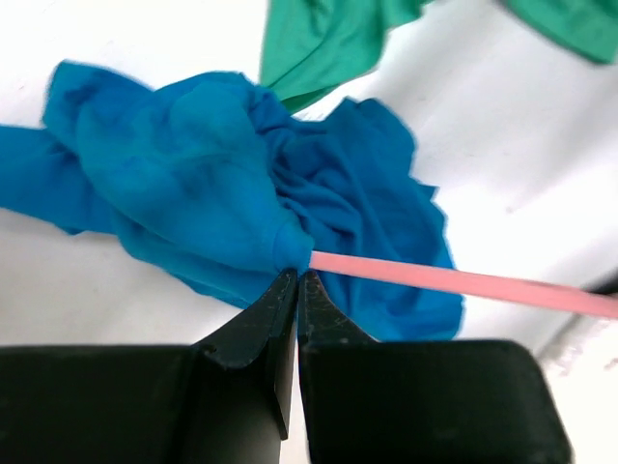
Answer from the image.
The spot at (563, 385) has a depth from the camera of 34.5 cm.
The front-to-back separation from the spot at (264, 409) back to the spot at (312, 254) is 7.7 cm.
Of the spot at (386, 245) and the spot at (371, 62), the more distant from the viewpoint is the spot at (371, 62).
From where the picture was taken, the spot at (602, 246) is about 34.0 cm away.
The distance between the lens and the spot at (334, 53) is 31.2 cm.
